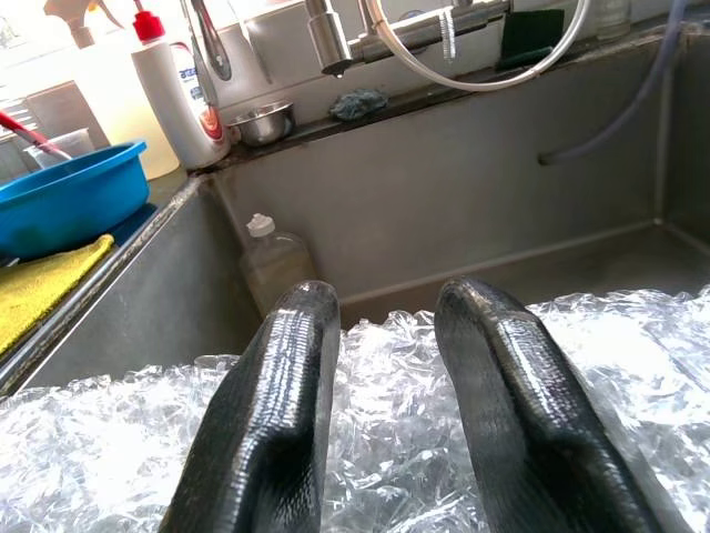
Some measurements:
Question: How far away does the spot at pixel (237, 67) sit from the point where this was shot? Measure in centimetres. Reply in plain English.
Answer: The z-distance from the camera to the spot at pixel (237, 67) is 51.3 cm.

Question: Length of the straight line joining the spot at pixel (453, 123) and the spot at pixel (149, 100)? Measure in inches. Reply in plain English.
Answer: Straight-line distance, the spot at pixel (453, 123) to the spot at pixel (149, 100): 13.0 in.

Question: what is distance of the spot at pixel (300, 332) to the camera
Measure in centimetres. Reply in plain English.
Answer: The z-distance from the camera to the spot at pixel (300, 332) is 7.2 cm.

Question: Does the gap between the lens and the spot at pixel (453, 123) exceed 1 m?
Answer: No

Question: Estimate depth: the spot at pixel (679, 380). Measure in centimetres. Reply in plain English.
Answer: The range from the camera to the spot at pixel (679, 380) is 9.4 cm.

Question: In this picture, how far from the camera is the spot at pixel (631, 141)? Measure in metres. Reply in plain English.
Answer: From the lens, the spot at pixel (631, 141) is about 0.512 m away.

